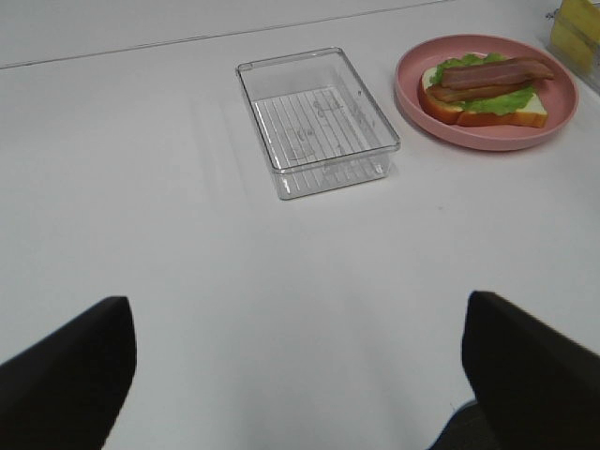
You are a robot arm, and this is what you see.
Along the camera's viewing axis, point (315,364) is 363 millimeters out.
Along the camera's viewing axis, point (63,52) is 660 millimeters out.
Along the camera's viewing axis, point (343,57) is 556 millimeters out.
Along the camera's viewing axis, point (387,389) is 350 millimeters out.
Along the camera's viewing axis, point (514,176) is 493 millimeters out.
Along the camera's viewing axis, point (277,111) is 571 millimeters out.
